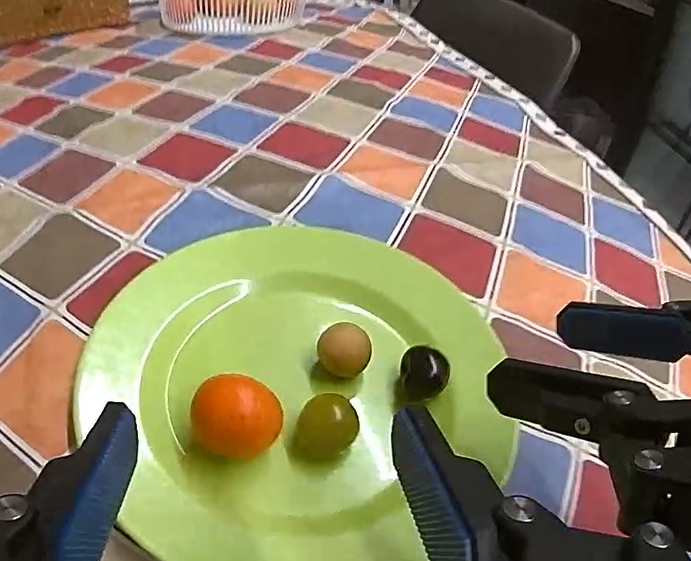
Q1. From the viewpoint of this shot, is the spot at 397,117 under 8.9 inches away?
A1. No

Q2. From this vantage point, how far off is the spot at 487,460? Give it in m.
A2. 0.218 metres

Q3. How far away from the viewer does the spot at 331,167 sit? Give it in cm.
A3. 41.3 centimetres

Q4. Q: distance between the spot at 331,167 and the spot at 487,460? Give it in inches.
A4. 10.9 inches

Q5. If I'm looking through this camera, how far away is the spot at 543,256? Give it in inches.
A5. 14.5 inches

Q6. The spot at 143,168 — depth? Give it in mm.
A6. 382 millimetres

